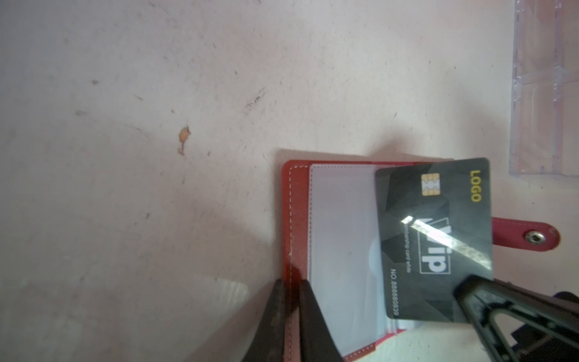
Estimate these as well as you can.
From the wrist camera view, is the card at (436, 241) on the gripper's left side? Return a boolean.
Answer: false
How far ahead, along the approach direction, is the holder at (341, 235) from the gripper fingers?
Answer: approximately 2.0 cm
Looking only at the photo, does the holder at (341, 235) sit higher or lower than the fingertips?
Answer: higher
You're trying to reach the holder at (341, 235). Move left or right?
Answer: right
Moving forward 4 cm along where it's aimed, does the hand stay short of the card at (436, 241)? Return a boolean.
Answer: false
